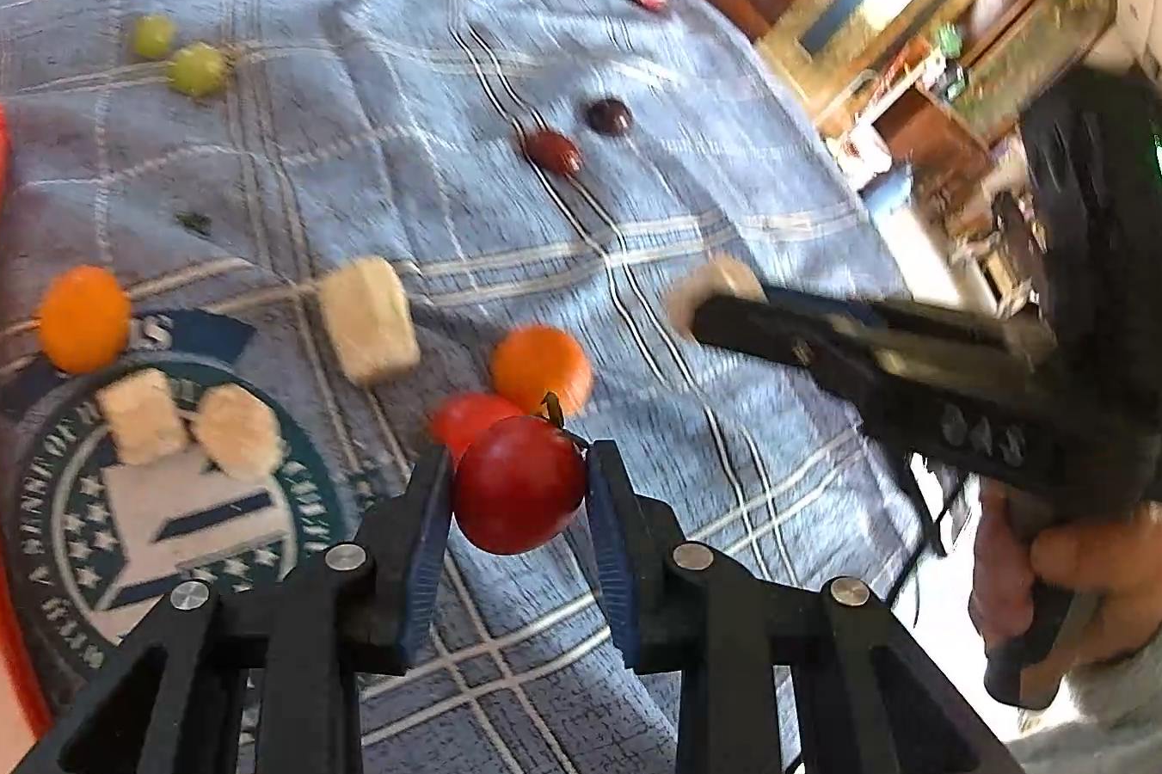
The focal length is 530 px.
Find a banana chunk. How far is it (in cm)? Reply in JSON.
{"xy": [364, 304], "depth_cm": 17.1}
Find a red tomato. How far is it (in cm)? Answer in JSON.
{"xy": [522, 478], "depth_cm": 11.0}
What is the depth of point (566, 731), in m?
0.141
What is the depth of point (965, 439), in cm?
7.4
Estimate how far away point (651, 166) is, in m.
0.319
